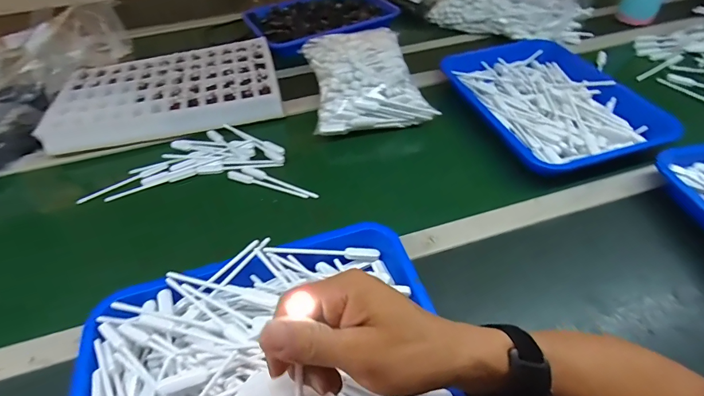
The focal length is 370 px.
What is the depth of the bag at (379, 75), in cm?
72.4
